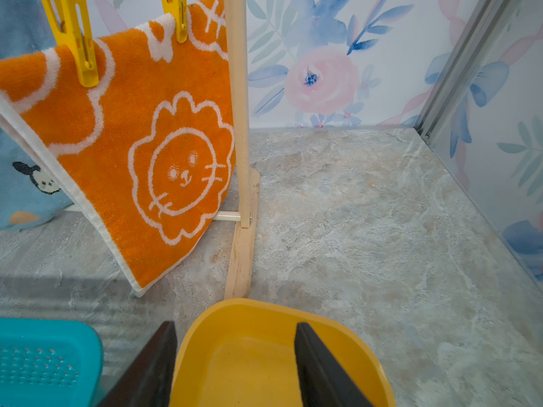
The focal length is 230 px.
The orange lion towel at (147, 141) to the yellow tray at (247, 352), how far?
22.4 centimetres
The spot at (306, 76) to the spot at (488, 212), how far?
37.8 centimetres
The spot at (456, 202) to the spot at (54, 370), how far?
55.2 centimetres
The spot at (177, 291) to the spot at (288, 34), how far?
44.1 centimetres
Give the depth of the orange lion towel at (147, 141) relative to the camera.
That's 20.0 centimetres.
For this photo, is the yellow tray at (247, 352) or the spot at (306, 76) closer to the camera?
The nearer one is the yellow tray at (247, 352).
